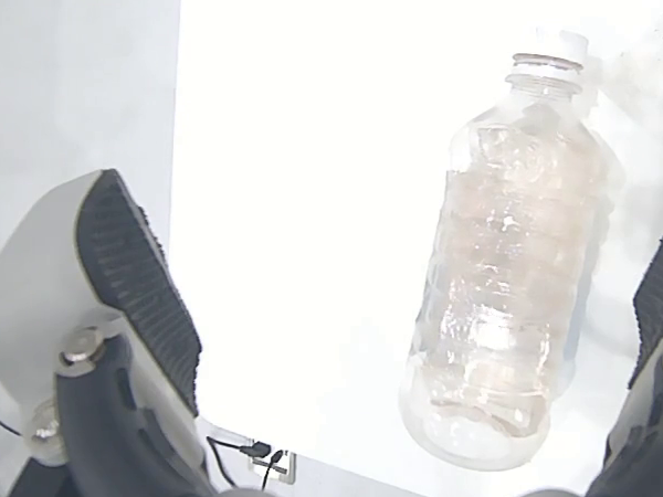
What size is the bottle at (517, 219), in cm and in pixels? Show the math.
True size: about 18.1 cm
Opposite edges: (467, 466), (556, 33)
Apparent size = sqrt((556 - 467)^2 + (466 - 33)^2) = 442 px
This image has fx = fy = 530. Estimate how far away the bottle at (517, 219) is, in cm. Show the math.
Distance from the camera = focal length * true size / apparent size = 530 * 18.1 / 442 = 21.7 cm
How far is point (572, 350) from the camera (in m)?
0.254
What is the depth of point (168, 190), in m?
1.110
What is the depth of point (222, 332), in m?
0.331
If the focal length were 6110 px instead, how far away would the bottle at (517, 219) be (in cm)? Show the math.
Distance from the camera = focal length * true size / apparent size = 6110 * 18.1 / 442 = 250.2 cm
